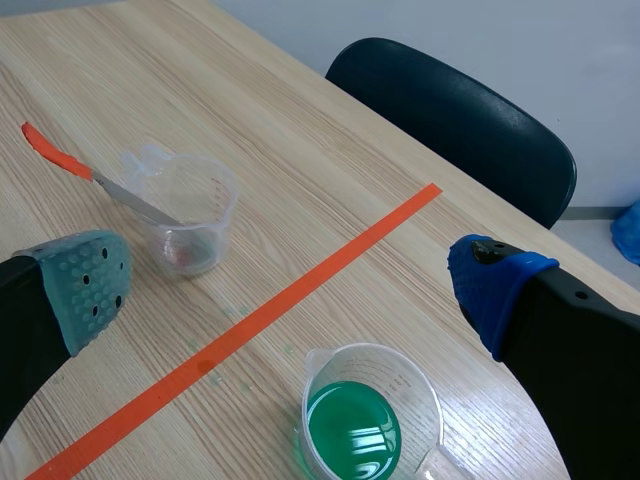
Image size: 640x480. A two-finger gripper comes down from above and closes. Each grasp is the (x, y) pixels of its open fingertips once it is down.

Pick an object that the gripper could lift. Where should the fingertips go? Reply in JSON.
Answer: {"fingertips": [[123, 185], [176, 200]]}

